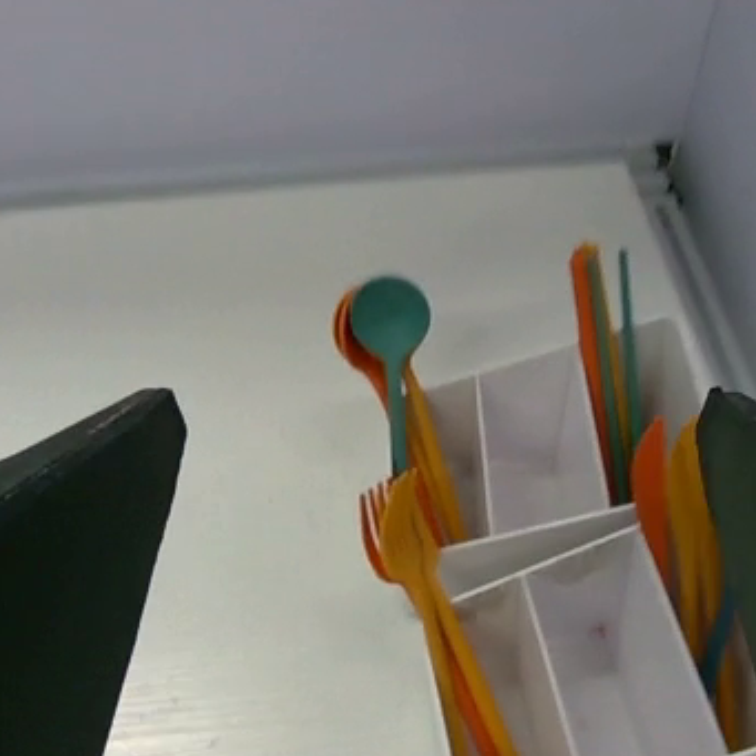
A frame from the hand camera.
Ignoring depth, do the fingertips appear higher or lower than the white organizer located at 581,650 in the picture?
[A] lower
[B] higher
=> [B]
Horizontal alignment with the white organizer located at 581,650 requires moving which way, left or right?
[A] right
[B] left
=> [A]
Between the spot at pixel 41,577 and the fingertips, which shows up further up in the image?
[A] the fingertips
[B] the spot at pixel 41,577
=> [A]
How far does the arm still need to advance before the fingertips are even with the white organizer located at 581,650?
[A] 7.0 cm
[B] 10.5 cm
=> [A]
